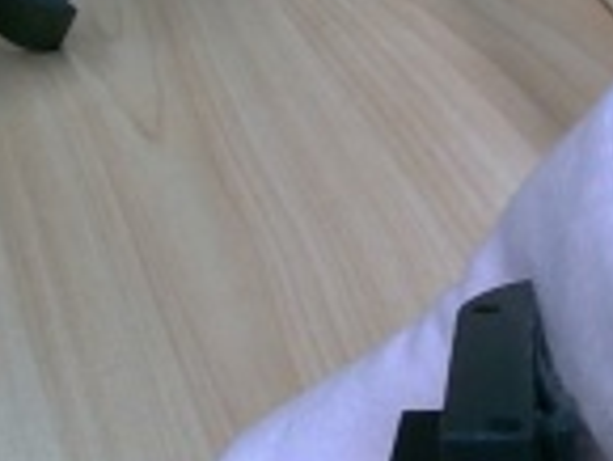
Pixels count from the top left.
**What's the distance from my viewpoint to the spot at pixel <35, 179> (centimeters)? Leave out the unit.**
26.2

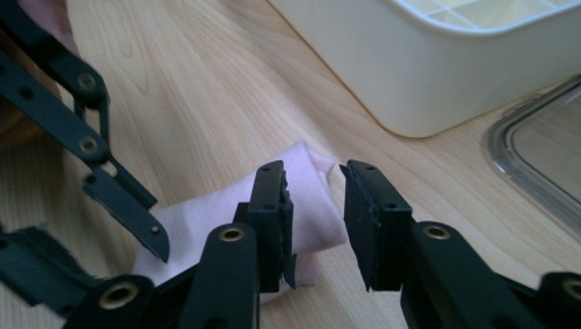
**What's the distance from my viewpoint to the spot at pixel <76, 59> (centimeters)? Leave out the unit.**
10.8

